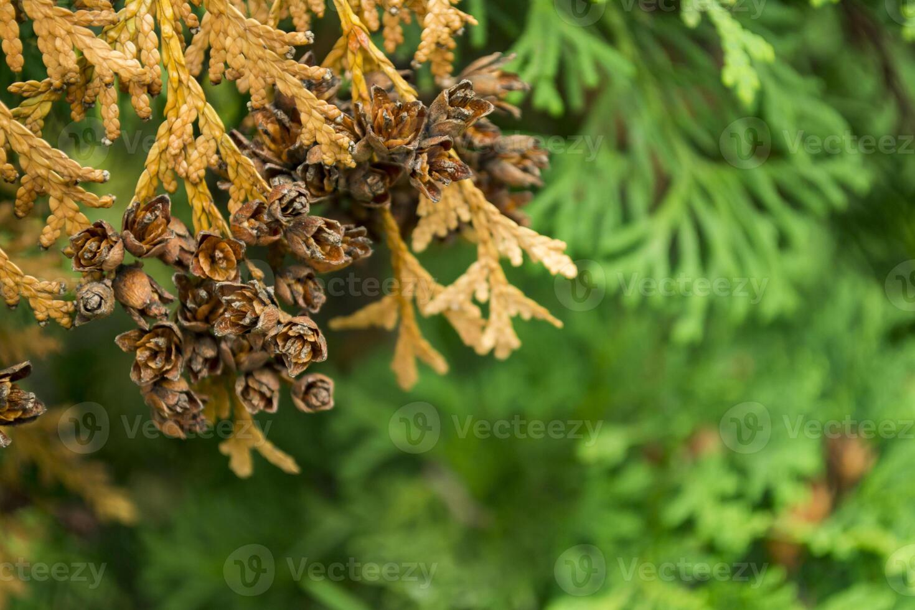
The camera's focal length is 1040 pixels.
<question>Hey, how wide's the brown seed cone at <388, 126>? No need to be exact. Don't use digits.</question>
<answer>One centimetre.</answer>
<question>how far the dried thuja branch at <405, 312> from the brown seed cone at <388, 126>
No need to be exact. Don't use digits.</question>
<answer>Four centimetres.</answer>
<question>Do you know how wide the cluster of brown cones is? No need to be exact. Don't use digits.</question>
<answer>Four centimetres.</answer>
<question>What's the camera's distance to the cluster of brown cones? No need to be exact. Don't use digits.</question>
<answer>Fifteen centimetres.</answer>
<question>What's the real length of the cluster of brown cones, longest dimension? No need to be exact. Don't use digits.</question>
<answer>Seven centimetres.</answer>
